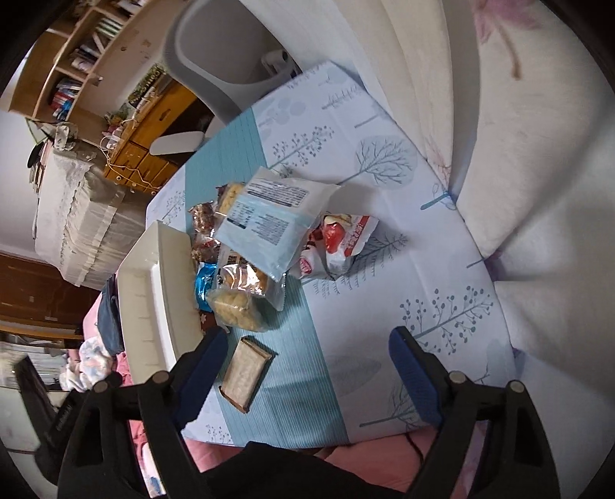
Which has the larger distance to the camera, point (140, 120) or the tabletop seen at (384, 330)?
=> point (140, 120)
Distance from camera to point (331, 276): does it exceed 200 millimetres?
=> yes
Camera-to-point (431, 323) range? In millimeters, please. Number only.
=> 231
Which is closest to the camera between point (252, 143) and point (478, 197)?
=> point (478, 197)
What's the depth to point (251, 224)? In millimeters, please. Number only.
=> 283
depth of point (318, 115)
In millimeters, please. Number only.
=> 342
If you measured straight from point (478, 197) to point (318, 115) with a ruler, what would you get? In millimeters, please. Number only.
=> 297
